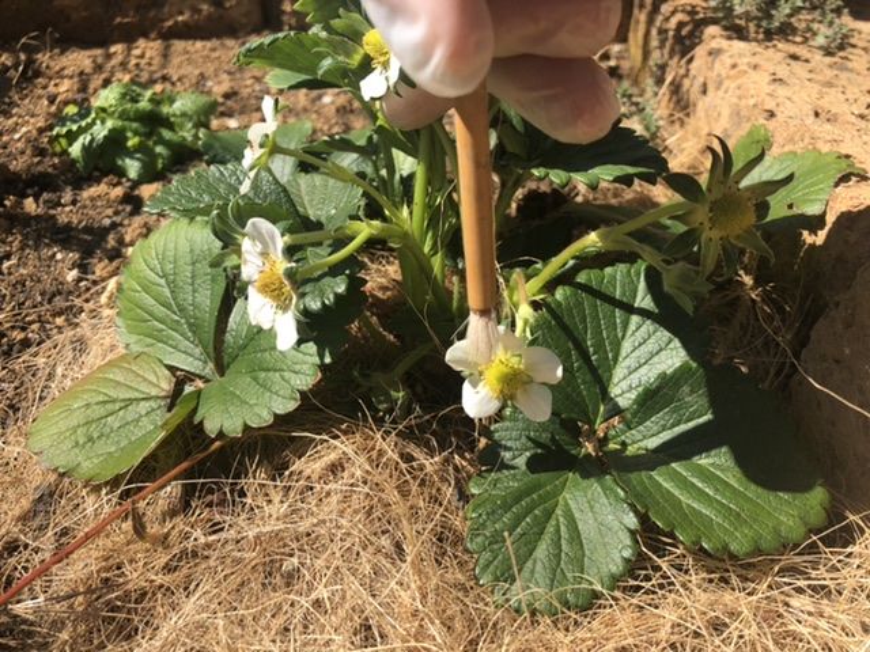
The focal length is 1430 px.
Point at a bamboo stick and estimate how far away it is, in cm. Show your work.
Location: (477, 220)
Opposite edges: (472, 93), (483, 361)
Apparent size = sqrt((483 - 472)**2 + (361 - 93)**2) = 268 px
Actual size ~ 6.1 cm
Depth = focal length * actual size / apparent size = 1430 * 6.1 / 268 = 32.5 cm
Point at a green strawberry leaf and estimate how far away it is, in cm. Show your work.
Location: (632, 446)
Opposite edges: (469, 544), (749, 383)
Apparent size = sqrt((749 - 469)**2 + (544 - 383)**2) = 323 px
Actual size ~ 8.2 cm
Depth = focal length * actual size / apparent size = 1430 * 8.2 / 323 = 36.3 cm
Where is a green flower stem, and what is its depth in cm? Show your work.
Location: (600, 242)
Opposite edges: (526, 284), (687, 201)
Apparent size = sqrt((687 - 526)**2 + (284 - 201)**2) = 181 px
Actual size ~ 4.7 cm
Depth = focal length * actual size / apparent size = 1430 * 4.7 / 181 = 37.1 cm
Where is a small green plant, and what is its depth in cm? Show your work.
Location: (133, 131)
Opposite edges: (52, 141), (208, 121)
Apparent size = sqrt((208 - 52)**2 + (141 - 121)**2) = 157 px
Actual size ~ 5.6 cm
Depth = focal length * actual size / apparent size = 1430 * 5.6 / 157 = 51.0 cm
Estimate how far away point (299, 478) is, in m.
0.39
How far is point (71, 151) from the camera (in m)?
0.51
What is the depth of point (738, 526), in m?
0.35
